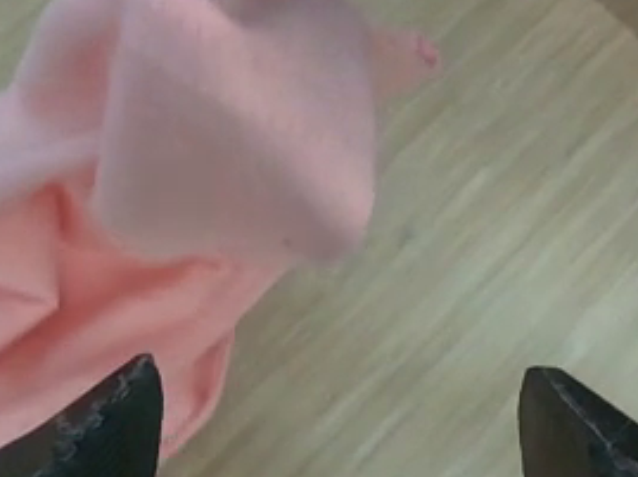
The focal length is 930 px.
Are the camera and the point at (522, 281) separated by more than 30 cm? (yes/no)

Yes

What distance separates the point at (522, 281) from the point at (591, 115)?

8.0 cm

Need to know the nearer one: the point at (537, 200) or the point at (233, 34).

The point at (233, 34)

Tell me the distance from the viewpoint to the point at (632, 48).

39.7 cm

